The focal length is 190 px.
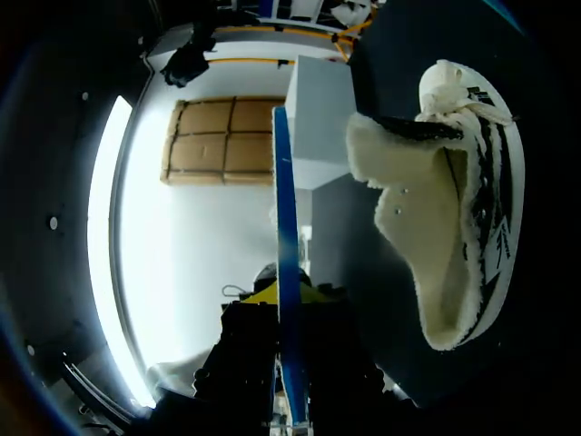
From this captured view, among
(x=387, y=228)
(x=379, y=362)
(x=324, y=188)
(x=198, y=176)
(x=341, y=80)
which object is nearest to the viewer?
(x=387, y=228)

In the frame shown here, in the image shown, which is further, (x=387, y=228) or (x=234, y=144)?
(x=234, y=144)

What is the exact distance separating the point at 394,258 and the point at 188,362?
221.2cm

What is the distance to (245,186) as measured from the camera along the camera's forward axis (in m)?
1.55

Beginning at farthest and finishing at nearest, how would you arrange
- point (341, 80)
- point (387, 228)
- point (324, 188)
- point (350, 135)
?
point (324, 188)
point (341, 80)
point (387, 228)
point (350, 135)

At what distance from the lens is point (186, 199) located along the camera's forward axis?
1484mm

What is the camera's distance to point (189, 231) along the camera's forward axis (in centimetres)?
147.8

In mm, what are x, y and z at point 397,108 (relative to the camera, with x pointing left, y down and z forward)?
(-166, -167, 233)

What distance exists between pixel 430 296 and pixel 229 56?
7.964ft

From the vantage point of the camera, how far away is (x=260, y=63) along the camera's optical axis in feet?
5.12

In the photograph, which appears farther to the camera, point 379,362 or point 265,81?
point 265,81

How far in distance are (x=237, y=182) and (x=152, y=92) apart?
1631 mm

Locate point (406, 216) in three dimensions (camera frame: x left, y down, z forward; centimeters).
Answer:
(-9.1, 0.1, 13.2)

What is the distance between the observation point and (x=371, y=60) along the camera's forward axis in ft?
0.89

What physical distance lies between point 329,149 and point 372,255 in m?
0.22

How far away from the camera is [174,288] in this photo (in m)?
1.43

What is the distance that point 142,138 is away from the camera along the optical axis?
4.658 ft

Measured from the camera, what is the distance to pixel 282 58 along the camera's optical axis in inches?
63.95

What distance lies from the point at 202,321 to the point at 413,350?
180.0 centimetres

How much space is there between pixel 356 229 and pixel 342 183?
0.13 meters

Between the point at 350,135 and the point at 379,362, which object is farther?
the point at 379,362

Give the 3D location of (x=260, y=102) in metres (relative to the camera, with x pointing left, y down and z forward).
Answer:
(0.268, -0.999, 1.476)

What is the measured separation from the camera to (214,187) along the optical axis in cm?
152.0
